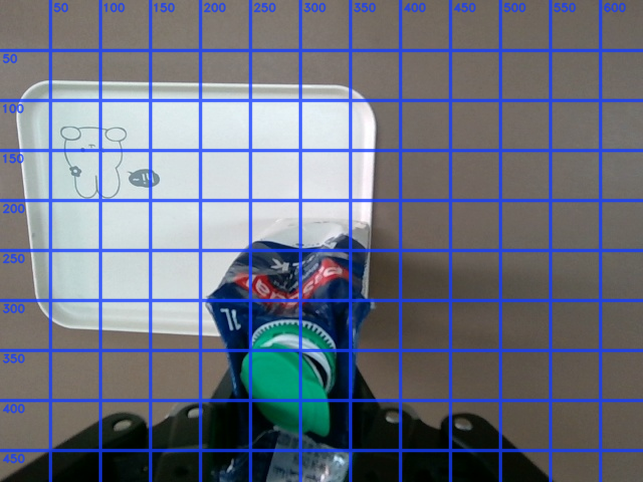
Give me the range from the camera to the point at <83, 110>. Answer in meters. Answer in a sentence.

Measured from the camera, the point at <83, 110> is 0.339 m away.

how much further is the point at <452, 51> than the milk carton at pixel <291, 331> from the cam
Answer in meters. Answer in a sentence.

With the milk carton at pixel <291, 331> set to zero depth, the point at <452, 51> sits at 0.190 m.

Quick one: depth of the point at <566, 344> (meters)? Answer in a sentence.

The estimated depth of the point at <566, 344> from the camera is 0.355 m.

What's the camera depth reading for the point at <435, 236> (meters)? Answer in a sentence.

The distance between the lens and the point at <435, 236> is 0.344 m.

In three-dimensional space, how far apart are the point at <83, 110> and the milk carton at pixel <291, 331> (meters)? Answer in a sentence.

A straight line from the point at <83, 110> to the milk carton at pixel <291, 331> would be 0.327 m long.

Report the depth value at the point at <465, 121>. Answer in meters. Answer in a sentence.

In camera coordinates, the point at <465, 121> has a depth of 0.327 m.

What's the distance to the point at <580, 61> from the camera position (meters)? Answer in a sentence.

From where the picture was taken, the point at <580, 61> is about 0.315 m away.

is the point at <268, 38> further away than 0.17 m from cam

Yep

